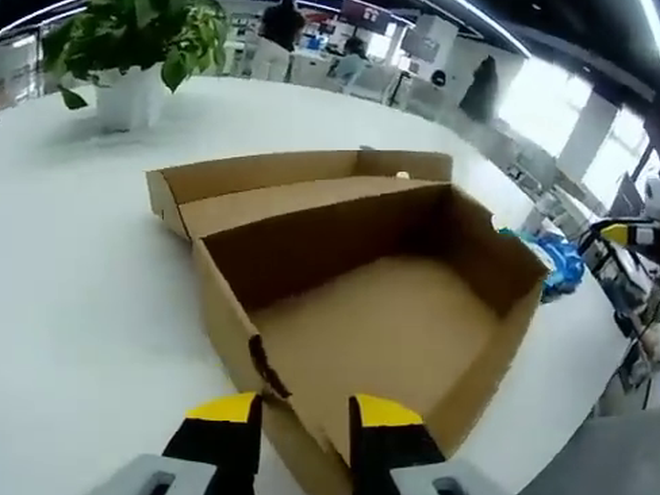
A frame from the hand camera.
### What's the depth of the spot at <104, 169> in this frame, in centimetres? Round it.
29cm

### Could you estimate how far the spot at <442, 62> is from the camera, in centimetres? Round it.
415cm

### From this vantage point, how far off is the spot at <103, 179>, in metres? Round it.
0.28m

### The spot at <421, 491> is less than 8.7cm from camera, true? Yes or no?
Yes

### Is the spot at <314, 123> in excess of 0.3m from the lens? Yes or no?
Yes

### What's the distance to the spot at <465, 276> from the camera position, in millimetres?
300mm

